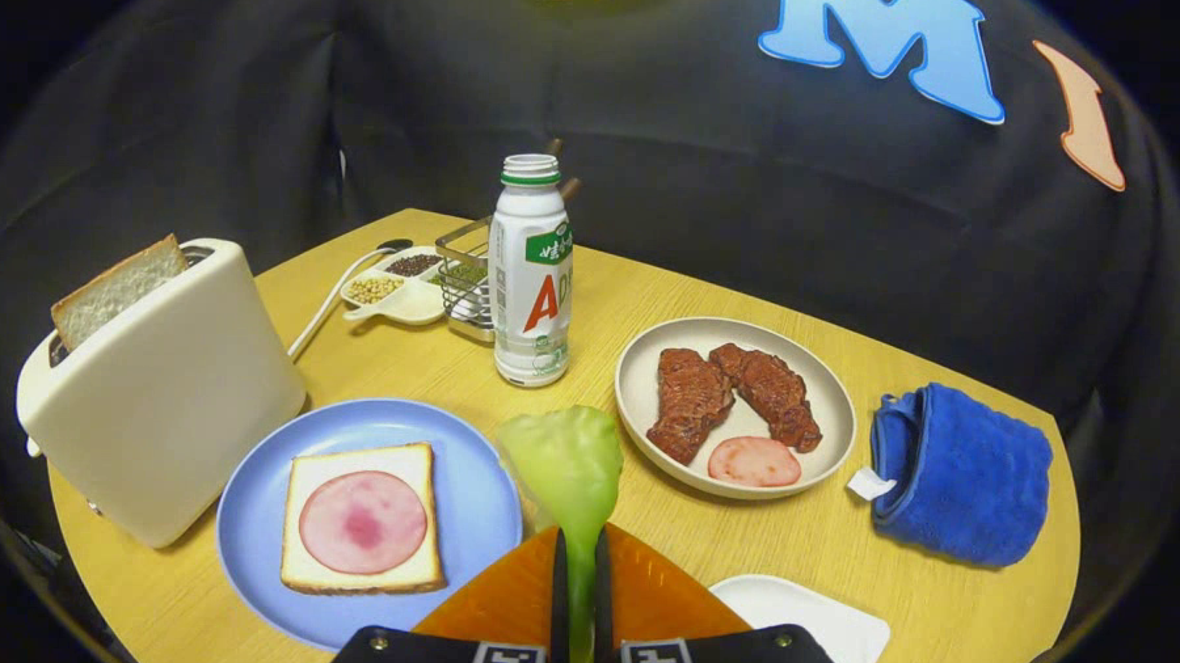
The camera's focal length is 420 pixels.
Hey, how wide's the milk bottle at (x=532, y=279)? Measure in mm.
61 mm
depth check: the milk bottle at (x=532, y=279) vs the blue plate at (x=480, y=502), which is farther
the milk bottle
